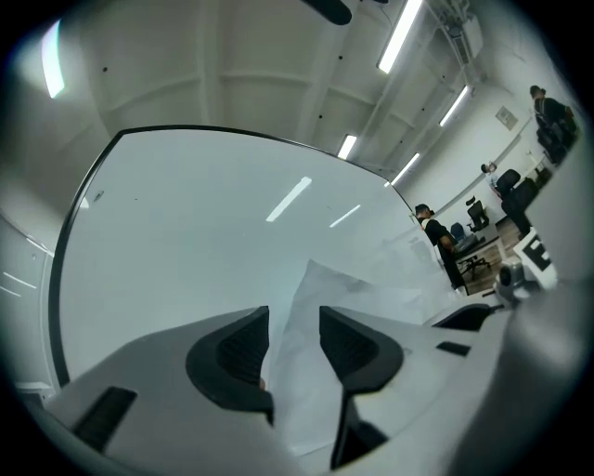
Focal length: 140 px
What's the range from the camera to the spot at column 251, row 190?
19.9 cm, roughly.
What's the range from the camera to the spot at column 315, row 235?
20.7 cm, roughly.
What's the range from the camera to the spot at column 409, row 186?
405.5 cm, roughly.
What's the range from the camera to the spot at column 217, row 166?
19.5 cm, roughly.
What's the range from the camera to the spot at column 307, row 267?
17.1 cm, roughly.
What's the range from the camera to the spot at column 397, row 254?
30.8 cm, roughly.
